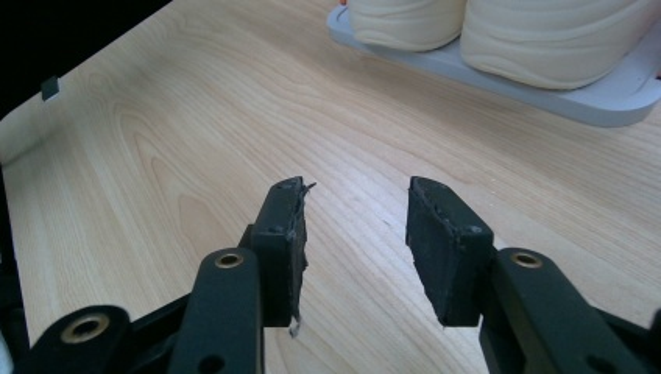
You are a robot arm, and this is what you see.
Compare the depth of the spot at pixel column 487, row 105 and the spot at pixel column 178, row 148; which is closer to the camera?
(A) the spot at pixel column 487, row 105
(B) the spot at pixel column 178, row 148
A
Estimate the camera's range to the spot at pixel column 583, row 134.
(A) 6.3 cm
(B) 18.3 cm
(C) 3.7 cm
(D) 10.7 cm
B
what depth is the spot at pixel column 256, row 203 at
(A) 14.2 cm
(B) 22.1 cm
B
